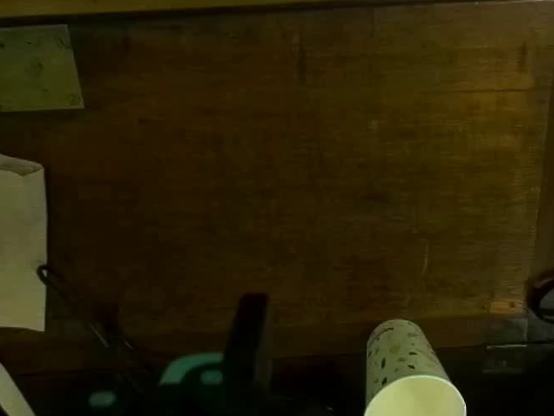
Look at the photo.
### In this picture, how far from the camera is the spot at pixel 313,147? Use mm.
It's 532 mm away.

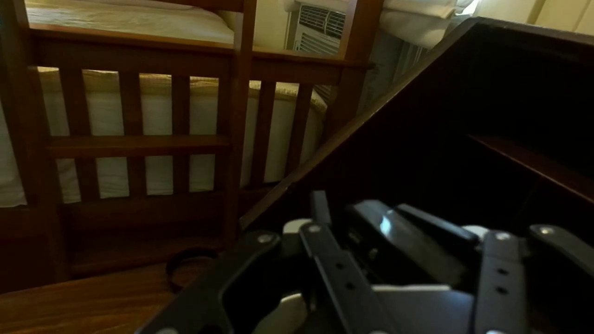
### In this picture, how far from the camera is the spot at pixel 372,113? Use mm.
It's 347 mm away.

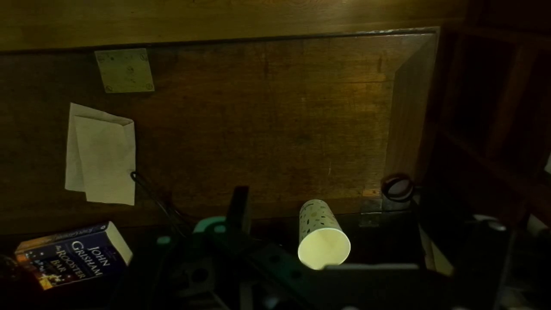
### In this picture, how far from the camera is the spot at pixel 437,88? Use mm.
It's 1256 mm away.

